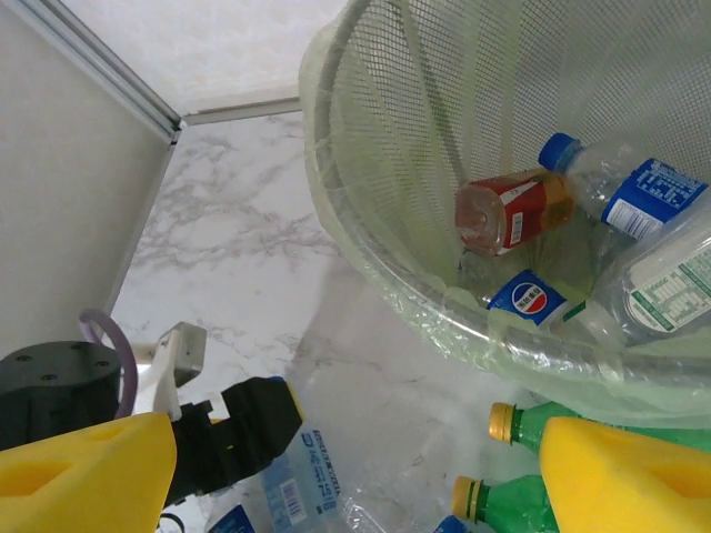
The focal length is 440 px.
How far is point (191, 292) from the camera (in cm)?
57.5
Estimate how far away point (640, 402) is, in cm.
13.0
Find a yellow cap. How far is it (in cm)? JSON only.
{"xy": [502, 411], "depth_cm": 34.6}
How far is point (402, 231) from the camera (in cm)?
27.6
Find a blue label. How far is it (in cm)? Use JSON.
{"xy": [527, 294], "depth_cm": 35.6}
